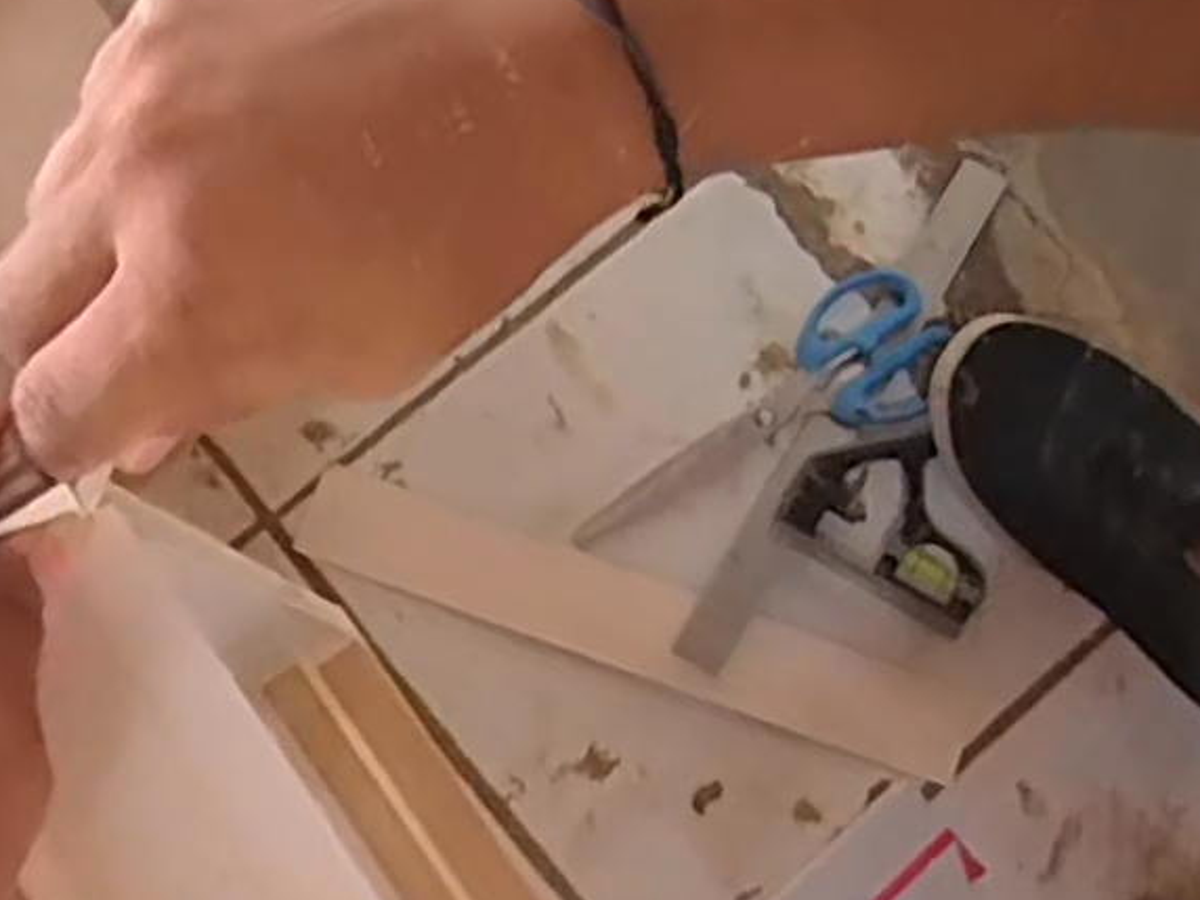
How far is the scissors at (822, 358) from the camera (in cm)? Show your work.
Edge pixels: (584, 547), (880, 267)
Physical size parallel to the image plane ≈ 19.8 cm
Size in pixels = sqrt((880 - 584)^2 + (547 - 267)^2) = 407 px
Focal length ≈ 1390 px
Distance from the camera = focal length * physical size / size in pixels = 1390 * 19.8 / 407 = 67.6 cm
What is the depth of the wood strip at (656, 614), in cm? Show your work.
Edge pixels: (305, 504), (961, 741)
Physical size parallel to the image plane ≈ 33.3 cm
Size in pixels = sqrt((961 - 305)^2 + (741 - 504)^2) = 697 px
Distance from the camera = focal length * physical size / size in pixels = 1390 * 33.3 / 697 = 66.4 cm
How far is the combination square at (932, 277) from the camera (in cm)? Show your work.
Edge pixels: (981, 160), (687, 661)
Physical size parallel to the image plane ≈ 28.3 cm
Size in pixels = sqrt((981 - 687)^2 + (661 - 160)^2) = 581 px
Distance from the camera = focal length * physical size / size in pixels = 1390 * 28.3 / 581 = 67.7 cm
